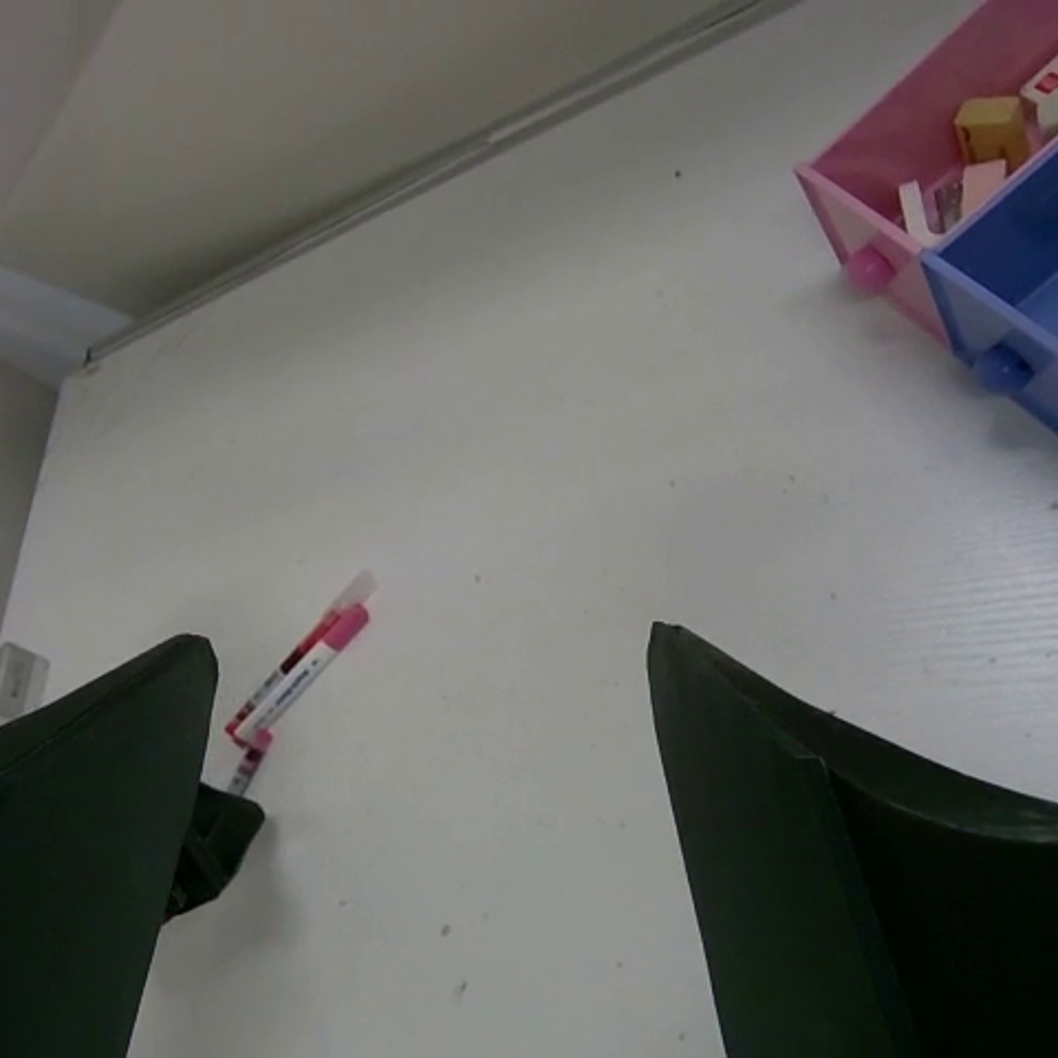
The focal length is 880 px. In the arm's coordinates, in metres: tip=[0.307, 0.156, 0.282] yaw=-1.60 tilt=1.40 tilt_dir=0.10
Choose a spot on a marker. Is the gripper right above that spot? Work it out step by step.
Marker: pixel (351, 622)
Spot straight below the gripper: (850, 837)
Gap right in the image ≈ -0.253 m
Gap up in the image ≈ 0.147 m
Image right, in the arm's axes = (cos(yaw), sin(yaw)) = (cos(-1.60), sin(-1.60)) = (-0.029, -1.000)
Image up, in the arm's axes = (-sin(yaw), cos(yaw)) = (1.000, -0.029)
Move = gap right × image right + gap up × image up = -0.253 × (-0.029, -1.000) + 0.147 × (1.000, -0.029) = (0.154, 0.249) m
New position = tip + move = (0.307, 0.156) + (0.154, 0.249) = (0.461, 0.405) m
Distance to move = √(0.154² + 0.249²) = 0.293 m
Lined up (within 0.02 m)? 0.293 ≥ 0.02, so no
